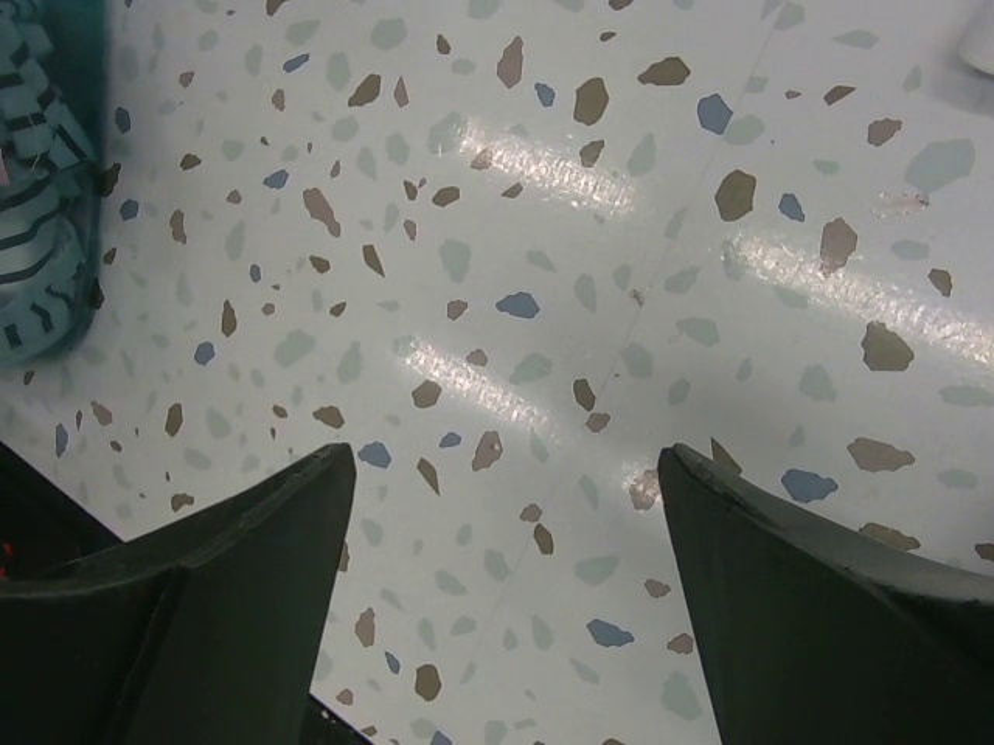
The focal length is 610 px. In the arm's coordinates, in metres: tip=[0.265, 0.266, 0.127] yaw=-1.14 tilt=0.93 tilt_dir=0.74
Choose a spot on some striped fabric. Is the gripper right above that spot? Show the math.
Striped fabric: pixel (47, 151)
Where the gripper would land: (611, 422)
Offset right in the image ≈ -0.297 m
Offset up in the image ≈ 0.142 m
Image right, in the arm's axes = (cos(yaw), sin(yaw)) = (cos(-1.14), sin(-1.14)) = (0.418, -0.909)
Image up, in the arm's axes = (-sin(yaw), cos(yaw)) = (0.909, 0.418)
Move = offset right × image right + offset up × image up = -0.297 × (0.418, -0.909) + 0.142 × (0.909, 0.418) = (0.005, 0.329) m
Target = tip + move = (0.265, 0.266) + (0.005, 0.329) = (0.270, 0.595) m
Length of the move = √(0.005² + 0.329²) = 0.329 m
Lined up (within 0.02 m)? 0.329 ≥ 0.02, so no
